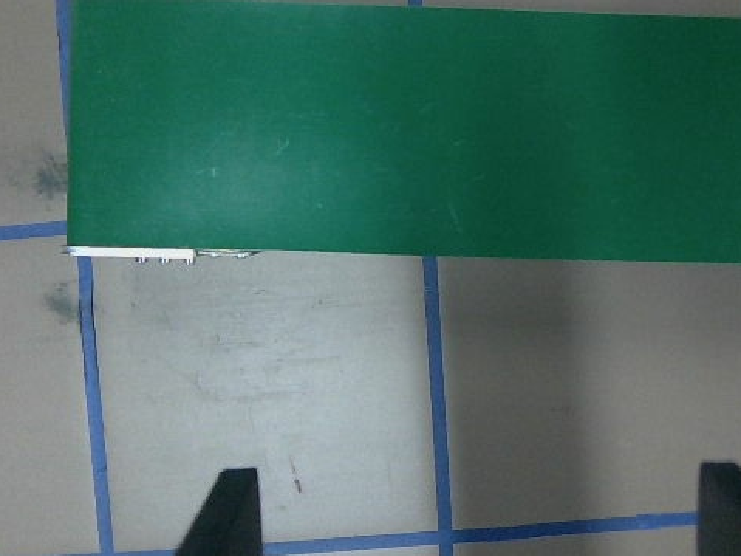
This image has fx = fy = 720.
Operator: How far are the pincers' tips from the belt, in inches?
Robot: 11.6 inches
